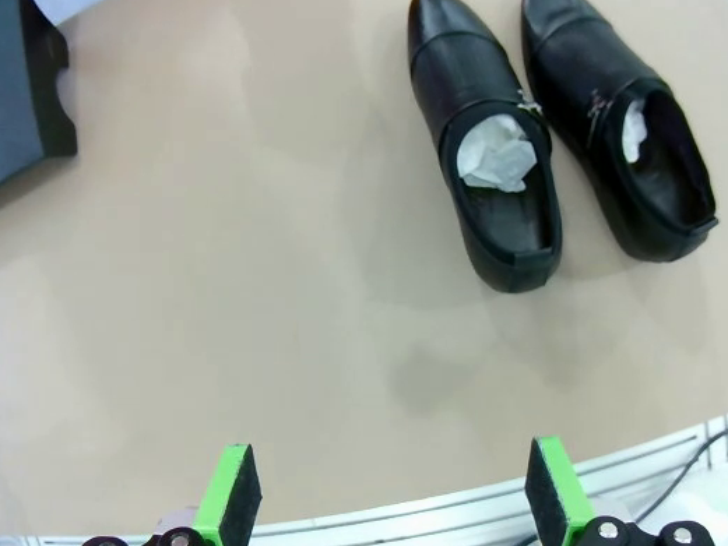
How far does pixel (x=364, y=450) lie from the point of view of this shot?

41.4 cm

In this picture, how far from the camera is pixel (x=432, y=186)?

41.9 cm

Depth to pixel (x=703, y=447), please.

47.9 cm

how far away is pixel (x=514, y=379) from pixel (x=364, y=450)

14.1 cm

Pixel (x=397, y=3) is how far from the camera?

43.4 cm

